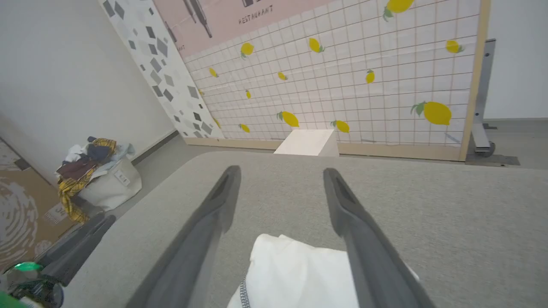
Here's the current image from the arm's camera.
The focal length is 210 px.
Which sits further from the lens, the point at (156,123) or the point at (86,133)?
The point at (156,123).

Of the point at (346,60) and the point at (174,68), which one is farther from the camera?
The point at (174,68).

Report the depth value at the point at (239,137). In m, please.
1.4 m.

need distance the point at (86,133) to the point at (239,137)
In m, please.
1.2 m.

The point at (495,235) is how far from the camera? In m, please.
0.2 m.

